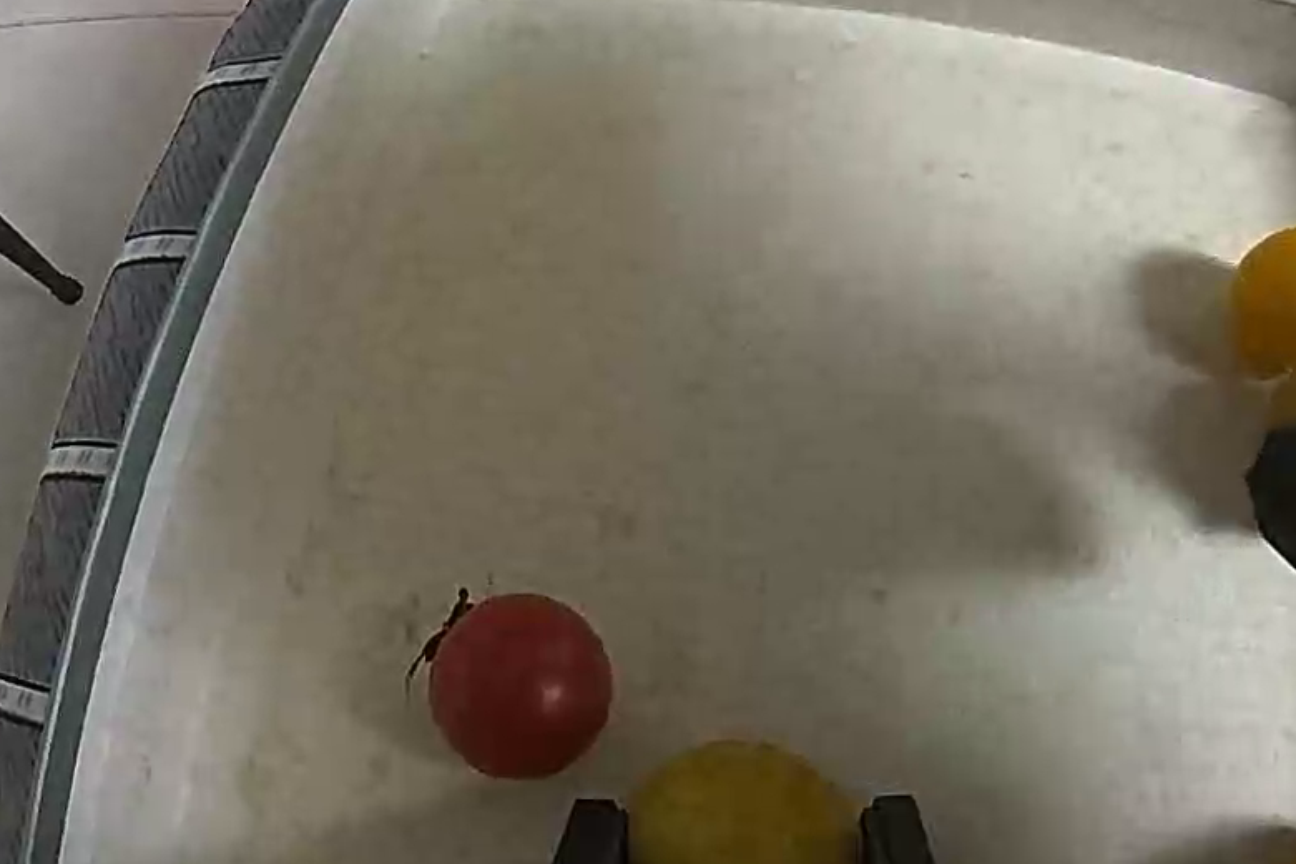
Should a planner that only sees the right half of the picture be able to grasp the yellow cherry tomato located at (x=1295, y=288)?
yes
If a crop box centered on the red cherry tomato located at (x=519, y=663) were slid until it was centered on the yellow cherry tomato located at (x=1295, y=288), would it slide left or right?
right
